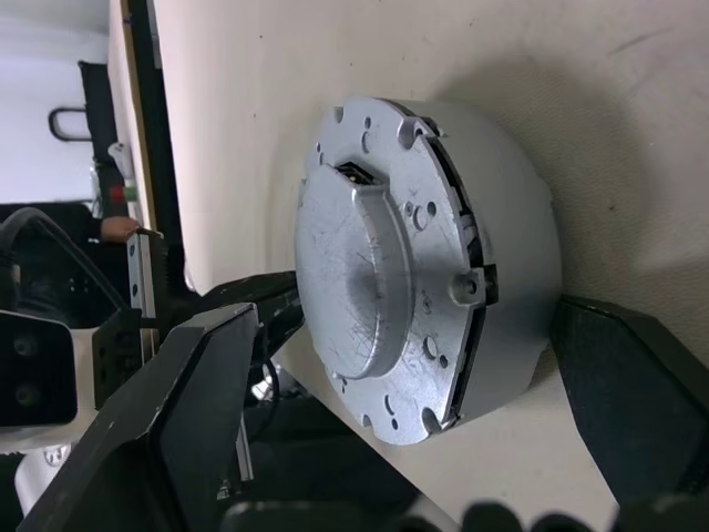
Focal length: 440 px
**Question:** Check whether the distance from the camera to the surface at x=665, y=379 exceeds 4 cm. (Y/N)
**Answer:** Y

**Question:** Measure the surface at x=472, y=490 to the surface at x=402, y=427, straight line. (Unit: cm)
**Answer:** That's roughly 5.1 cm.

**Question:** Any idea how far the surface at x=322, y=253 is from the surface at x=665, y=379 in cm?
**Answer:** Estimated: 8.1 cm.

